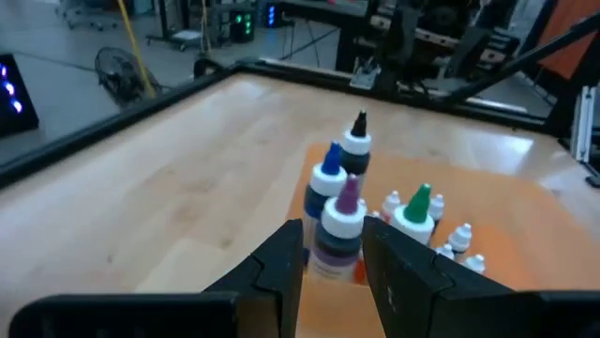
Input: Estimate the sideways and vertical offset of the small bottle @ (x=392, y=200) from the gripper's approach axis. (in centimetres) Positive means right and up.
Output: (8.1, -7.8)
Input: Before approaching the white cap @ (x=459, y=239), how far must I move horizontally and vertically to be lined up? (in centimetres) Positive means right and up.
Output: (13.1, -9.4)
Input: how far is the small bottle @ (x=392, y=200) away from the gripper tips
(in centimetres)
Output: 21.7
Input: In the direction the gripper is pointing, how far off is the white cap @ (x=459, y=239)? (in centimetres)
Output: 13.8
